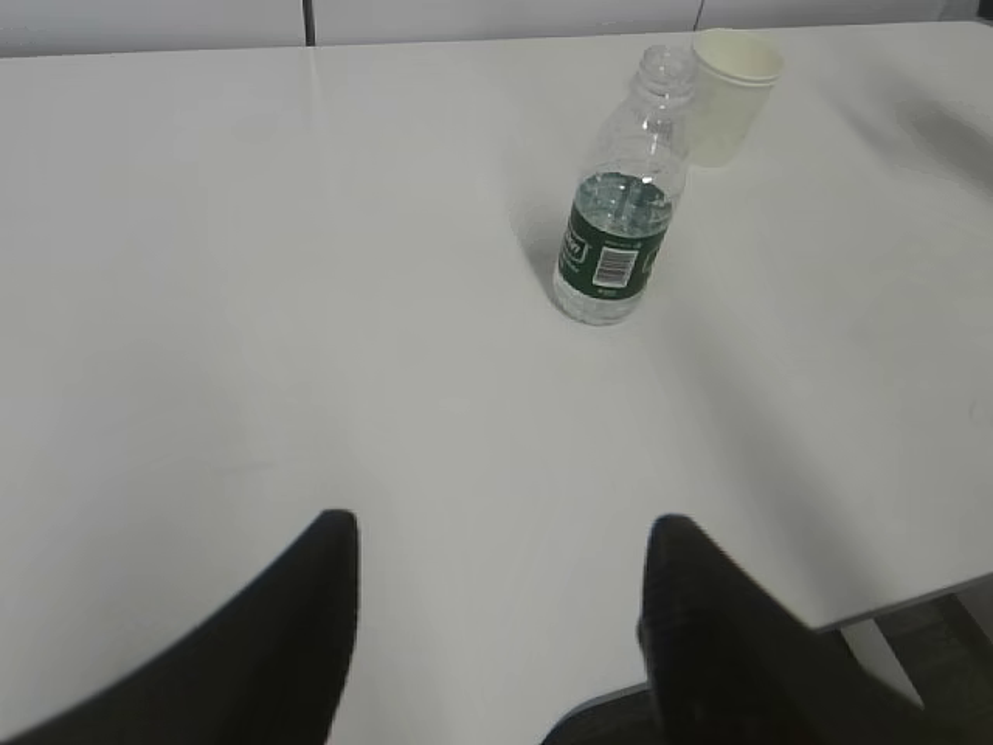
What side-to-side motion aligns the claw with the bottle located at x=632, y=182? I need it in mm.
right 64 millimeters
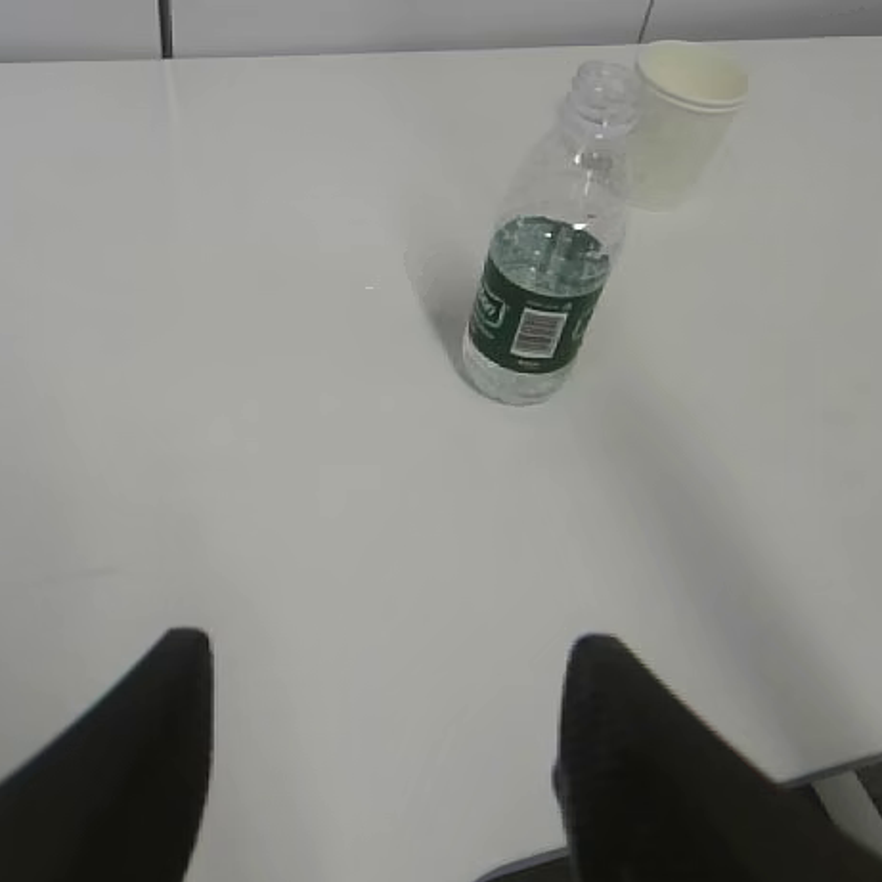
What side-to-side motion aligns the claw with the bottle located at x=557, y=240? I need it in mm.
right 68 millimeters
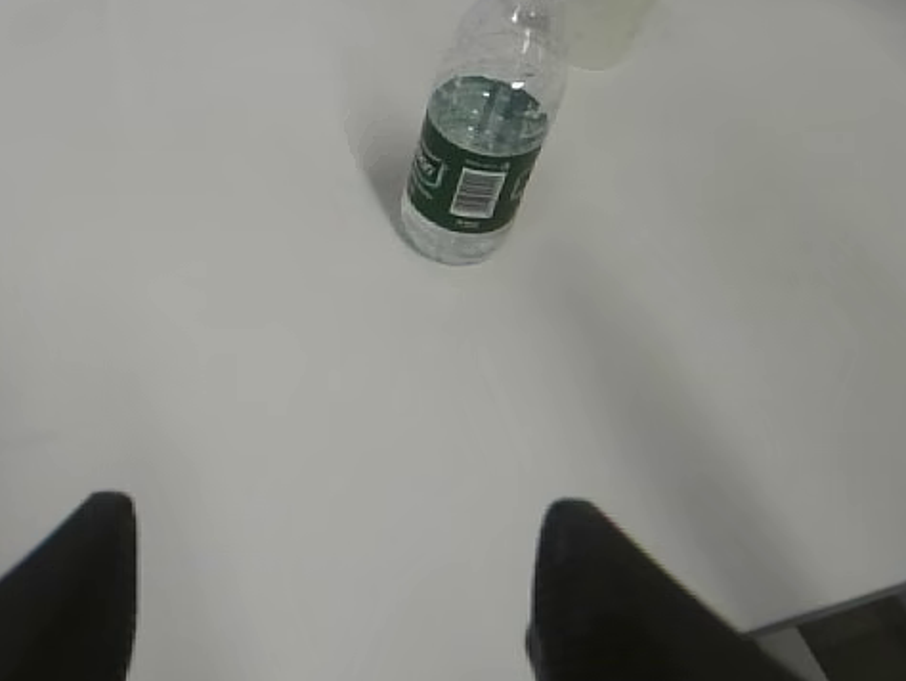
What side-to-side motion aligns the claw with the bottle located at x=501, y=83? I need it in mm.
right 66 millimeters
